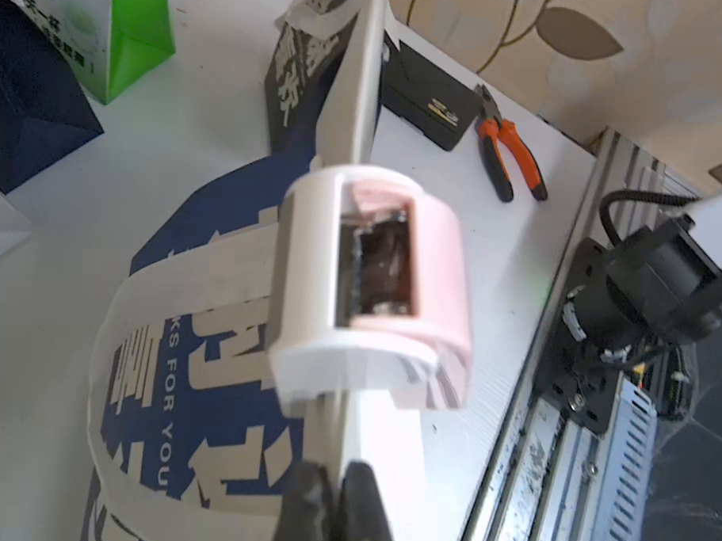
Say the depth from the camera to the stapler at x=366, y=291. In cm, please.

10.0 centimeters

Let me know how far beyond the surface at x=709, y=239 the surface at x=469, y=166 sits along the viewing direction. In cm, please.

17.3 centimeters

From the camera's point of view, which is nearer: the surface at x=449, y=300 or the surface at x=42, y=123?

the surface at x=449, y=300

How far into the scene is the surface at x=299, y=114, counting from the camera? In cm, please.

45.3 centimeters

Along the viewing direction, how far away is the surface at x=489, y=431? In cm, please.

47.0 centimeters

